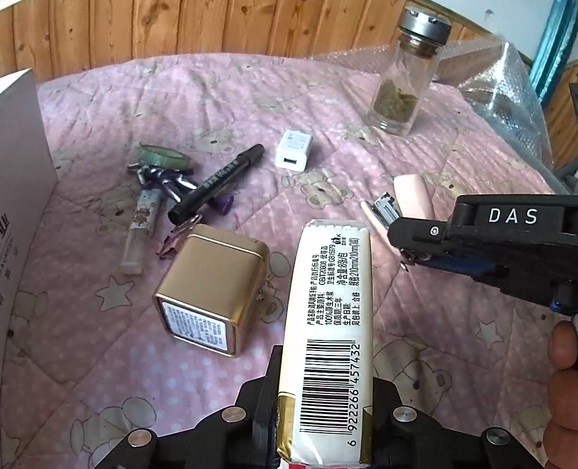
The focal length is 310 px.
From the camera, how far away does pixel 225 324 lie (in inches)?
5.36

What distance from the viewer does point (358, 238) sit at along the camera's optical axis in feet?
0.311

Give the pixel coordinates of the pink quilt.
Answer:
[83, 334]

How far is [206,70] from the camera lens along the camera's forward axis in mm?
462

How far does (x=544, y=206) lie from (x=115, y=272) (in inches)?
9.17

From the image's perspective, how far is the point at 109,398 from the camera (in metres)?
0.132

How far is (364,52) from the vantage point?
1.964 feet

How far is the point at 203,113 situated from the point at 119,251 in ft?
0.728

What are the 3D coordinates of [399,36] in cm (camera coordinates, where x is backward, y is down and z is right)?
(-33.5, -27.0, 13.7)

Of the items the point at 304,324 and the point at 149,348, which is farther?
the point at 149,348

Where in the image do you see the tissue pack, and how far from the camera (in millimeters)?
(330, 324), 79 millimeters

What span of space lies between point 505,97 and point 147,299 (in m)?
0.912

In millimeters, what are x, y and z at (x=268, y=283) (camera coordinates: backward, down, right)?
(-202, 32, -14)

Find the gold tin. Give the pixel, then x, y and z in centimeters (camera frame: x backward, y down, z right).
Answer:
[211,288], at (-14.3, 2.5, -3.7)

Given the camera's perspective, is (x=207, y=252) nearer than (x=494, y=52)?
Yes

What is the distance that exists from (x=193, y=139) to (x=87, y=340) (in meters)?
0.228

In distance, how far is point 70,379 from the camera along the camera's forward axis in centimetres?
13.3

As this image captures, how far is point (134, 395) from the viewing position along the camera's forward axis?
0.137 meters

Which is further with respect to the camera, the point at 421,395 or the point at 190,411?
the point at 421,395

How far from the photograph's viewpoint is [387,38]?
0.583 m
